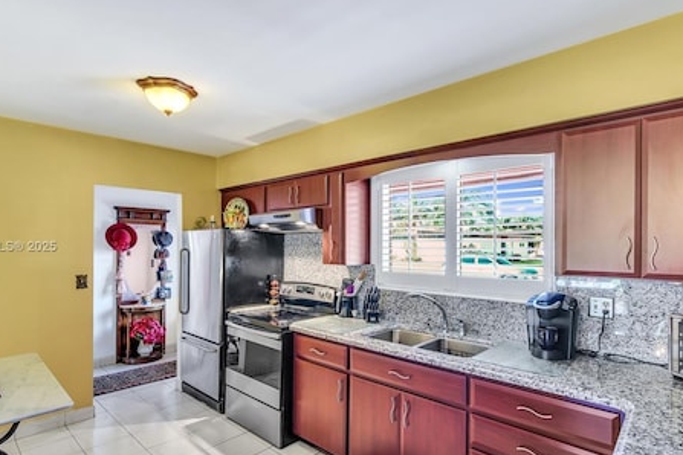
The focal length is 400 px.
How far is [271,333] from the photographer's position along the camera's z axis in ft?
9.94

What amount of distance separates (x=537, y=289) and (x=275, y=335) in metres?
1.83

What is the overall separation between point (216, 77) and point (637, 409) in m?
2.70

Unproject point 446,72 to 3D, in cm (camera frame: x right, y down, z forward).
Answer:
(64, -93, 245)

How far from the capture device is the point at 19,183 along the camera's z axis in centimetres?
333

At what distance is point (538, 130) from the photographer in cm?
217

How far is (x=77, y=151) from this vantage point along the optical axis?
3.64 m

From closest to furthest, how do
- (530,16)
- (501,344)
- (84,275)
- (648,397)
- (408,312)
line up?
(648,397) < (530,16) < (501,344) < (408,312) < (84,275)

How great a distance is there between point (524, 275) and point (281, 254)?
2.48 m

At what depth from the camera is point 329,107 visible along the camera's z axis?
3.06 metres

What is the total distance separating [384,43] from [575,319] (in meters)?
1.79

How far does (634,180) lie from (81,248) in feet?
13.4

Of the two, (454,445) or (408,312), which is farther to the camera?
(408,312)

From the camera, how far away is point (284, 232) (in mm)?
4035

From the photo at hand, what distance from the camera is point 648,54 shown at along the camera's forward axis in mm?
1887

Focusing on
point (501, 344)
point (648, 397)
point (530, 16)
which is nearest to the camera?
point (648, 397)

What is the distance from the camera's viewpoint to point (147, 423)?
336 cm

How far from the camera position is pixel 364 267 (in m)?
3.31

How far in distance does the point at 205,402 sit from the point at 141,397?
28.8 inches

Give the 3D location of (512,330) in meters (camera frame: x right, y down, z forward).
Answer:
(1.06, 0.64, 2.41)

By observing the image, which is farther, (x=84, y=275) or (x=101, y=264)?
(x=101, y=264)

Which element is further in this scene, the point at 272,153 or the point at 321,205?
the point at 272,153

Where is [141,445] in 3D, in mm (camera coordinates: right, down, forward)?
(-1520, 1665, 2994)
